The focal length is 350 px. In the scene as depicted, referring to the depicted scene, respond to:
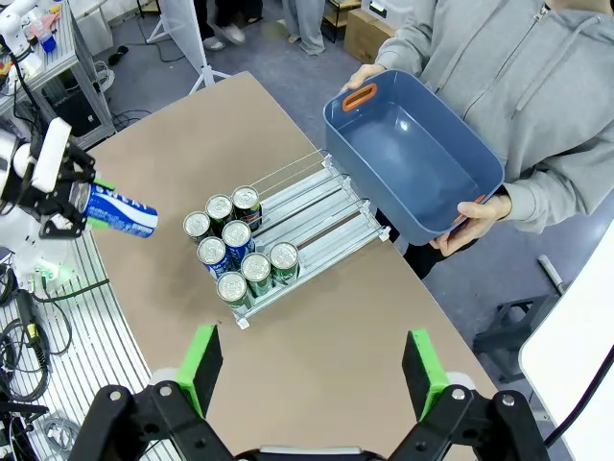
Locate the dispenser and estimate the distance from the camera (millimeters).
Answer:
(331, 216), 776 millimeters

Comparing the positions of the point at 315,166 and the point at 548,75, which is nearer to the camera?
the point at 548,75

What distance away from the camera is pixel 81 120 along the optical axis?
65.08 inches

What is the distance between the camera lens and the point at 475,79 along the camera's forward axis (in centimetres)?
50.4

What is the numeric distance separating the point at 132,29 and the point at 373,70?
289.1 cm

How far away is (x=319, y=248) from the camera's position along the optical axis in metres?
0.747

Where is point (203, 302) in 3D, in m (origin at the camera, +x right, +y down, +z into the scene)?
(-0.215, 0.131, 0.696)

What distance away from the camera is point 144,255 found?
0.729 m

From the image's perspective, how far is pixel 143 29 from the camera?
236.0 cm

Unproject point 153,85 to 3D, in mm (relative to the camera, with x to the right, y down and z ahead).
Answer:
(-1060, -1061, 2058)

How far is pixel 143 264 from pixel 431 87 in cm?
71.9

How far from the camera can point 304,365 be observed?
0.656m

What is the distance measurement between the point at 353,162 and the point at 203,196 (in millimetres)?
402

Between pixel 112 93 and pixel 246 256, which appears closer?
pixel 246 256

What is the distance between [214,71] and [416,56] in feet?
5.588

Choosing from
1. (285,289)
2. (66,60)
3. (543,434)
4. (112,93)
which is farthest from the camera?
(112,93)

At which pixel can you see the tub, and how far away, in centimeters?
(412, 157), 60.5 centimeters

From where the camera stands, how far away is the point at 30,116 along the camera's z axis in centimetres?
162.4

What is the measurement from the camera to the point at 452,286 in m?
1.668
